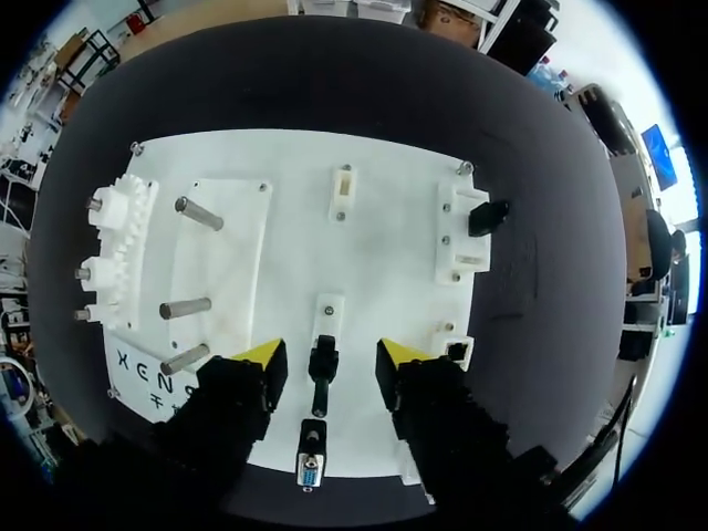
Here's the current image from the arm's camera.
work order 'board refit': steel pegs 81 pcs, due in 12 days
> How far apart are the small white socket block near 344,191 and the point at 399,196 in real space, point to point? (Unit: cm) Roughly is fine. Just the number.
4
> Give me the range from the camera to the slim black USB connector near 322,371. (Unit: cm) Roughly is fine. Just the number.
10
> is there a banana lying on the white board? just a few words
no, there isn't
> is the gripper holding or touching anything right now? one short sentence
it doesn't look like it's holding anything, the jaws are open.
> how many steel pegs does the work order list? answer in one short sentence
the work order lists 81 pcs of steel pegs.
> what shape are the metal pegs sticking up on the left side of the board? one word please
cylindrical
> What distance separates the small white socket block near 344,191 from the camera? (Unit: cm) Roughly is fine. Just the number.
13
